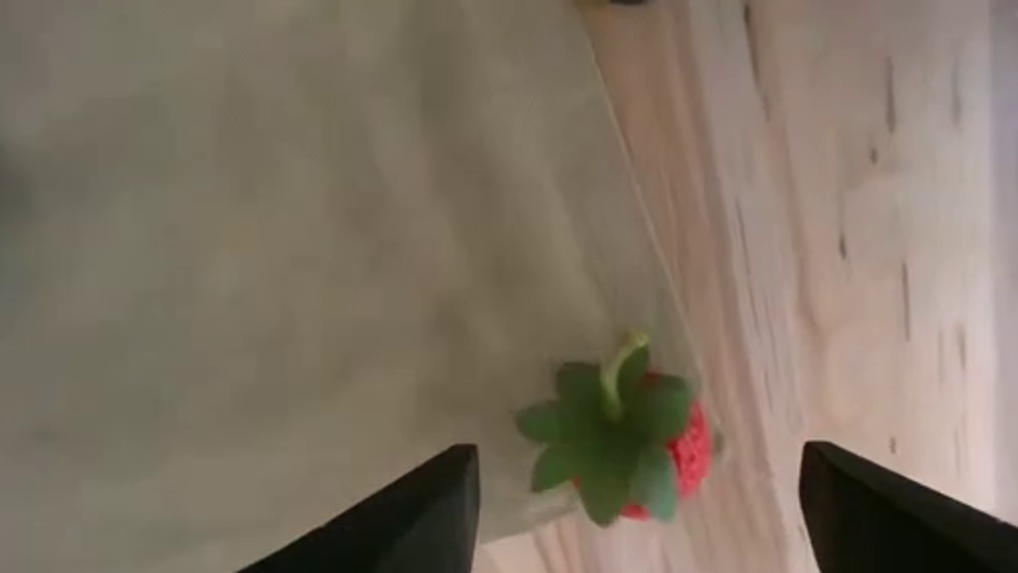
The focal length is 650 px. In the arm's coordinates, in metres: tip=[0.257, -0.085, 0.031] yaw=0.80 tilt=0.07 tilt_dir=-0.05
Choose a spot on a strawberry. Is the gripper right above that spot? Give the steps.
Strawberry: at (621, 430)
Where the gripper would land: (629, 399)
Error right in the image ≈ -0.002 m
Error up in the image ≈ -0.005 m
Image right, in the arm's axes = (cos(yaw), sin(yaw)) = (cos(0.80), sin(0.80)) = (0.697, 0.717)
Image up, in the arm's axes = (-sin(yaw), cos(yaw)) = (-0.717, 0.697)
Move = error right × image right + error up × image up = -0.002 × (0.697, 0.717) + (-0.005) × (-0.717, 0.697) = (0.002, -0.005) m
Target = tip + move = (0.257, -0.085) + (0.002, -0.005) = (0.259, -0.090) m
Length of the move = √(0.002² + (-0.005)²) = 0.005 m
Lined up (within 0.02 m)? 0.005 < 0.02, so yes
